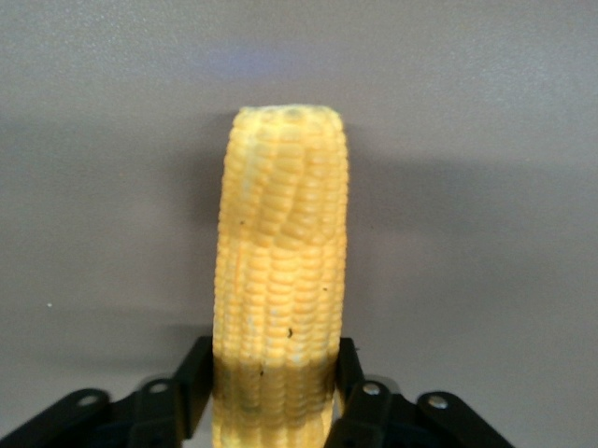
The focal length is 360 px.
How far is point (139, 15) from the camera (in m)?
0.13
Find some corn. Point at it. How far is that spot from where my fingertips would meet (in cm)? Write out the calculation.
Where the fingertips would meet: at (277, 356), depth ≈ 16.4 cm
Corn: at (278, 288), depth ≈ 12.0 cm
Ahead = object depth - fingertip depth = 12.0 - 16.4 = -4.4 cm
Right of the fingertips ≈ 0.3 cm
Down from the fingertips ≈ -3.9 cm
Straight-line distance = √(ahead² + right² + down²) = √((-4.4)² + 0.3² + (-3.9)²) = 5.9 cm
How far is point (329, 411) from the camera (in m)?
0.14
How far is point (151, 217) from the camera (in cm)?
14.8
